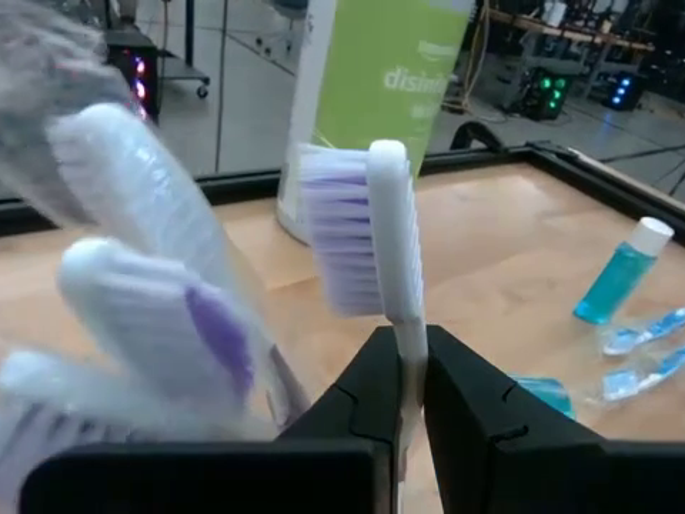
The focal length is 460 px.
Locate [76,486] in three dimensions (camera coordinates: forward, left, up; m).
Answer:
(0.037, 0.021, -0.018)

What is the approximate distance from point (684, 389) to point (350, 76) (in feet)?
1.049

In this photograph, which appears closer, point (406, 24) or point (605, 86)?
point (406, 24)

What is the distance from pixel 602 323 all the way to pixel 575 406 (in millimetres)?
111

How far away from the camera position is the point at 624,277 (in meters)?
0.338

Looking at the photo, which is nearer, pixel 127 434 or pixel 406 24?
pixel 127 434

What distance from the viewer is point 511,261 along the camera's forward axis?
0.421m

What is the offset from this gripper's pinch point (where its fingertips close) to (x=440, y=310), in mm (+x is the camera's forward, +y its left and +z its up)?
(230, -58, -19)

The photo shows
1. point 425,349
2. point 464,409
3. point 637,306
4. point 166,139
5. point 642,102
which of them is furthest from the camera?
point 642,102

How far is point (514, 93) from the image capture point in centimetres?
450.4

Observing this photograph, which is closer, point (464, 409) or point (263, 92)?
point (464, 409)

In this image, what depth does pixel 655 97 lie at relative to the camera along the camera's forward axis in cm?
478.7

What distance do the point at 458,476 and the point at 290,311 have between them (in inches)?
9.41

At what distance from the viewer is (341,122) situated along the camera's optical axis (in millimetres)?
311

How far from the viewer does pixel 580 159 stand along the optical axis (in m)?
0.691

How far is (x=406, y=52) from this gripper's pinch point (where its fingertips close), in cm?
22.7

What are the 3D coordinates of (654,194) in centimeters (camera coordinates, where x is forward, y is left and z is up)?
(62.1, -43.4, 8.6)

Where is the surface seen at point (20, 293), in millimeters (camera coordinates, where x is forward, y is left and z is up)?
(274, 187, -21)

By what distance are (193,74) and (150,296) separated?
11.365 feet

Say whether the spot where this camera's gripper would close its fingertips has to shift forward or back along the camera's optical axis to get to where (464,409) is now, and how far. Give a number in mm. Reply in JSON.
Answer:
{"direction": "back", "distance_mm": 40}

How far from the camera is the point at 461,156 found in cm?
58.9

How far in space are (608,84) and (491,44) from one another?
142.9 centimetres

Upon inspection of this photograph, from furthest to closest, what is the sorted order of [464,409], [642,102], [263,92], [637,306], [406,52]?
[642,102], [263,92], [637,306], [406,52], [464,409]

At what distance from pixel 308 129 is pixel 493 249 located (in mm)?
214

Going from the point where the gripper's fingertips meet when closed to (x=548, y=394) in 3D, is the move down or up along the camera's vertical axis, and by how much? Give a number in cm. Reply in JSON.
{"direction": "down", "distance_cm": 5.9}

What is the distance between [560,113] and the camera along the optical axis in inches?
194.56

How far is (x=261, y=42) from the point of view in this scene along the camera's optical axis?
4659 millimetres
